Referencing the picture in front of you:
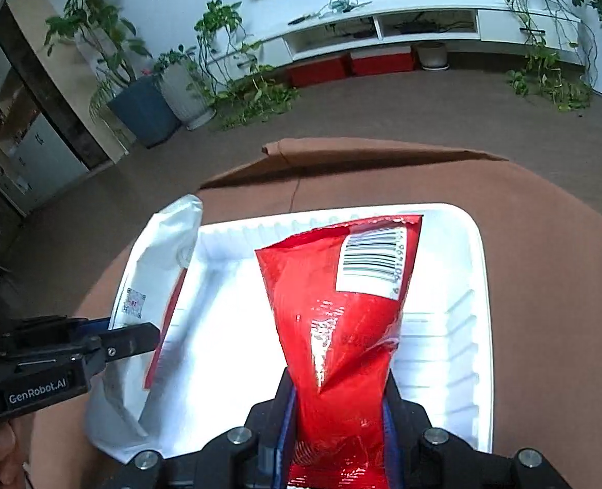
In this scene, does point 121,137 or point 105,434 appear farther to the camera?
point 121,137

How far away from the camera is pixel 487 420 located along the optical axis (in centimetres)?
10.1

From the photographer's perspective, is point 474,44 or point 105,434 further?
point 474,44

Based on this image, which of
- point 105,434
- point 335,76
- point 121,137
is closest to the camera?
point 105,434

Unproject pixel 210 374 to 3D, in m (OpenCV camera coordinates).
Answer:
(-0.064, 0.086, 0.196)

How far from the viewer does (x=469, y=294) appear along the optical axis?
0.466ft

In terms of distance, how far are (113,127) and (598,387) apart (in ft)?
9.789

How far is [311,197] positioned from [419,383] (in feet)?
0.582

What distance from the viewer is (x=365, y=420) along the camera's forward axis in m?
0.083

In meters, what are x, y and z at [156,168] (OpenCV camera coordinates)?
(-0.906, -0.504, 1.810)

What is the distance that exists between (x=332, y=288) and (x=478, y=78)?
1646mm

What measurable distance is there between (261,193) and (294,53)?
157.1 cm

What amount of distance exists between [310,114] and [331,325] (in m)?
1.501

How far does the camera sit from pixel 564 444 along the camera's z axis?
3.57 inches

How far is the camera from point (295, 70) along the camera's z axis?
5.368 feet

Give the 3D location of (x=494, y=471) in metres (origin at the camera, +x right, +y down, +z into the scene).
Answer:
(0.047, 0.054, 0.051)

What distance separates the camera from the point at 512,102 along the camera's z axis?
1.025 meters

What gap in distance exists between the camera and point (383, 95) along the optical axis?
133.9 cm

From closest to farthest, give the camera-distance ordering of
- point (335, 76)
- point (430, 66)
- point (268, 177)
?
1. point (268, 177)
2. point (430, 66)
3. point (335, 76)

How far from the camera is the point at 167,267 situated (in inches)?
8.35

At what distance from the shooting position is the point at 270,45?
57.67 inches

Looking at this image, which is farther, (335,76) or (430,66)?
(335,76)

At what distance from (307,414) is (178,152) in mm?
1981
